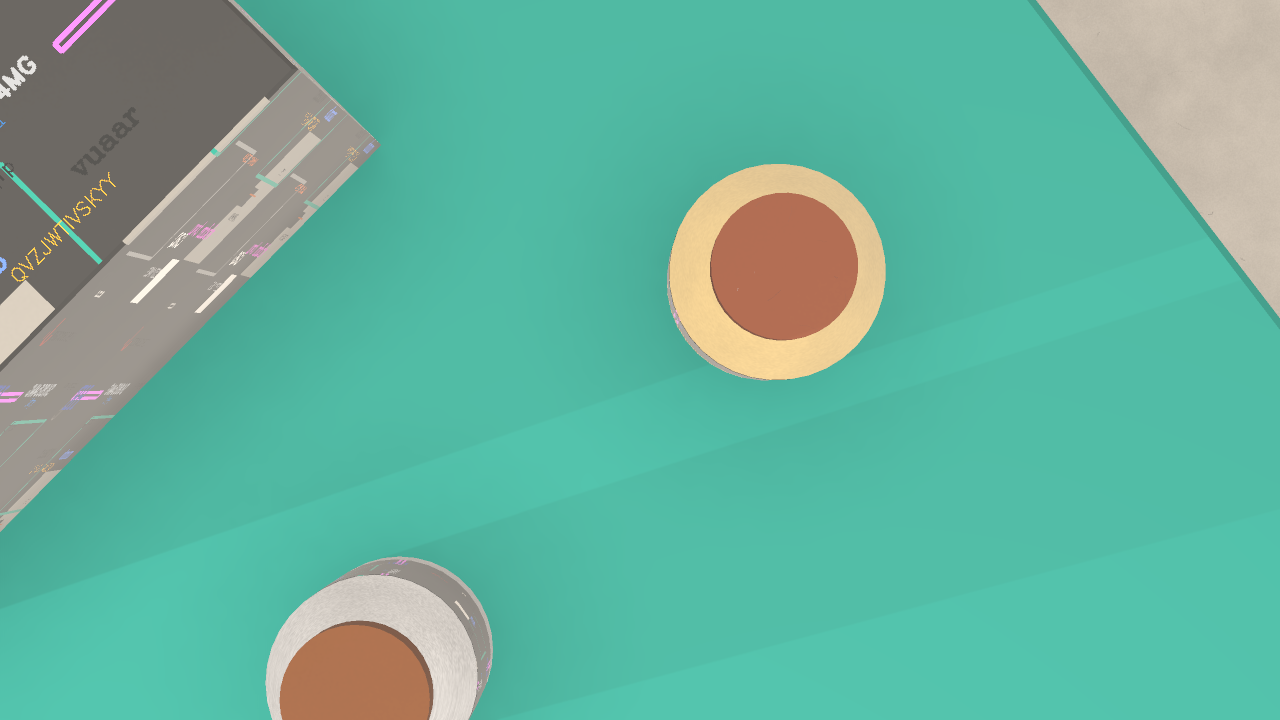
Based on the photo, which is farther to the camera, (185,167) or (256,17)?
(256,17)

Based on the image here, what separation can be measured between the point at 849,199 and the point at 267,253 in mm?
151

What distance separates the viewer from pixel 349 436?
0.83 meters

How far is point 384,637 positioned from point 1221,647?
0.755ft

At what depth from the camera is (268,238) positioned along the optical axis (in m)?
0.80

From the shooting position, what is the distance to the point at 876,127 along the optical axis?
829 millimetres

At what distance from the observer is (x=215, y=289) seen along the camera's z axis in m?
0.79

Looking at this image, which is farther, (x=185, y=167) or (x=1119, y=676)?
(x=1119, y=676)

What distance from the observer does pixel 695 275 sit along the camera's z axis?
2.413 feet

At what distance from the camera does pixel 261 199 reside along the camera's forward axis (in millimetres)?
730

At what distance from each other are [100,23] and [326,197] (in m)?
0.20

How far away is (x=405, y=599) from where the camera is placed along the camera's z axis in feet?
2.40

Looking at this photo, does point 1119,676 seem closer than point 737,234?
No

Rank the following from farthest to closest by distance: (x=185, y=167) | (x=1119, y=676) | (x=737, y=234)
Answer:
(x=1119, y=676) > (x=737, y=234) > (x=185, y=167)

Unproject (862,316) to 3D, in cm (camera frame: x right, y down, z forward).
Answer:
(4.7, -0.9, 74.1)

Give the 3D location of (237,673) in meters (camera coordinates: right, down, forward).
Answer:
(-0.095, 0.074, 0.828)

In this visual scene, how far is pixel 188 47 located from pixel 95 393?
15.6cm

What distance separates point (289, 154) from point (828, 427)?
0.577ft

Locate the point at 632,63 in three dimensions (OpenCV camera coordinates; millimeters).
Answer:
(-2, -70, 829)

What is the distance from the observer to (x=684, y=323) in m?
0.75

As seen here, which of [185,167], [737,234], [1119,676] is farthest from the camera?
[1119,676]

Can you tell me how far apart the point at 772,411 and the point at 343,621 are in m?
0.15

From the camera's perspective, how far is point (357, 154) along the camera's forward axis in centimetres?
80.4
